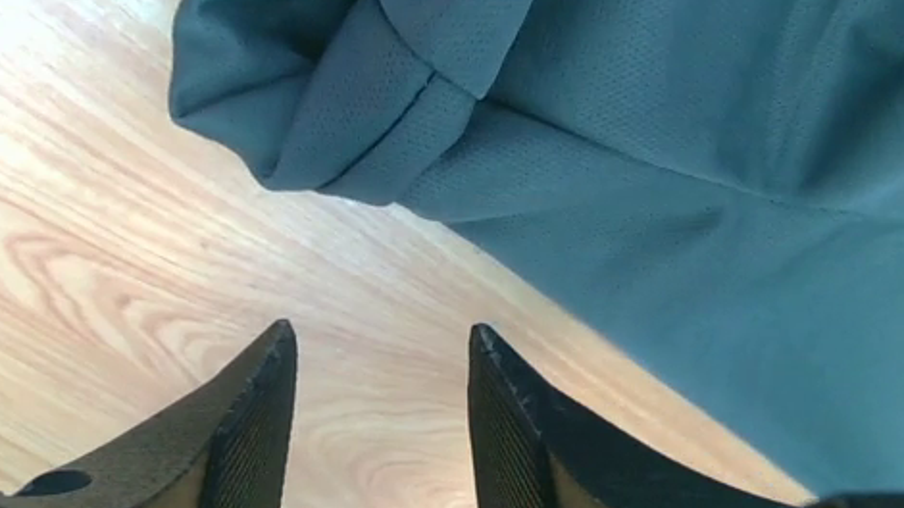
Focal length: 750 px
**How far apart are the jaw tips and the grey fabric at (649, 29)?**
87mm

